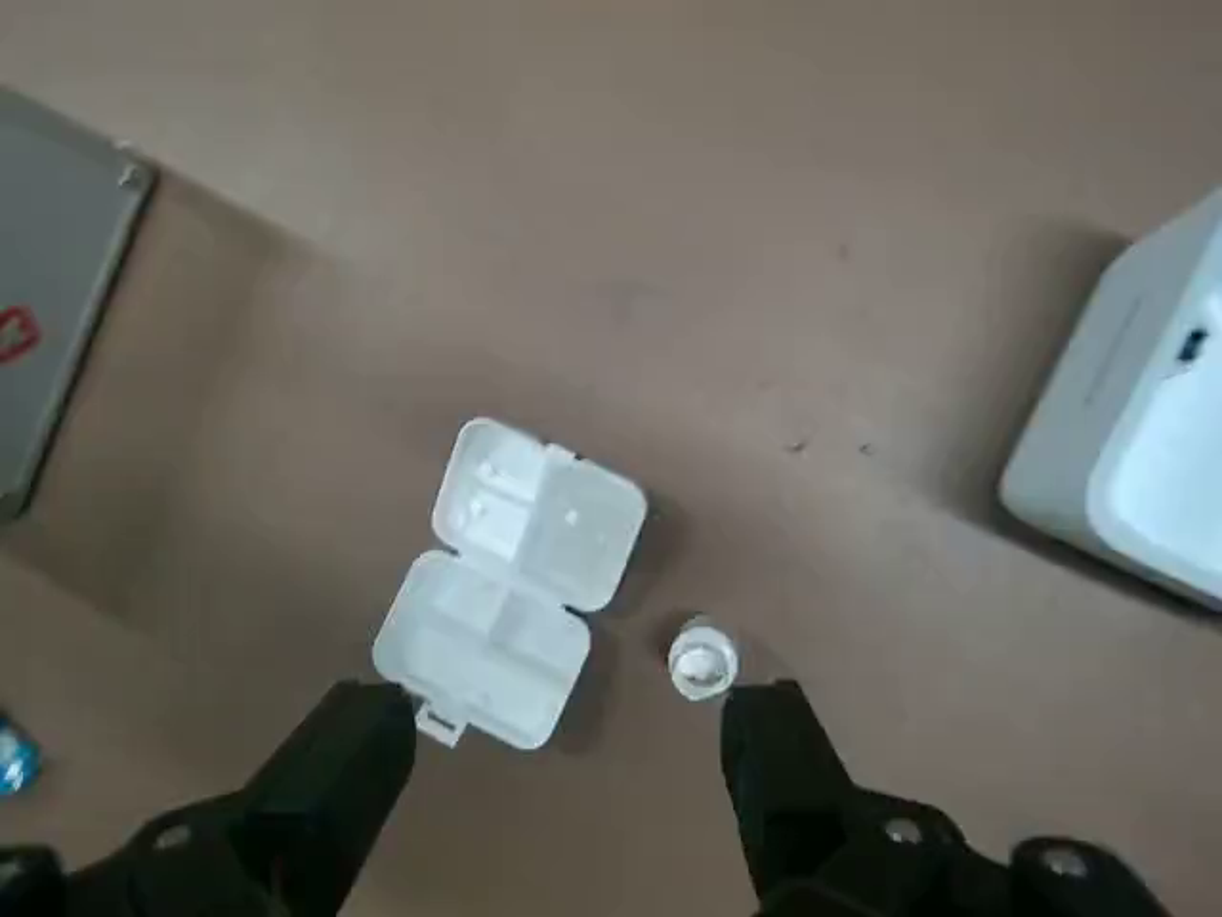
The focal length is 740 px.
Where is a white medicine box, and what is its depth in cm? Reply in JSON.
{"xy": [482, 635], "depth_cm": 40.3}
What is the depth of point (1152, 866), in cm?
35.5
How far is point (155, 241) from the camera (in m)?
0.459
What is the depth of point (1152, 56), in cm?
35.2
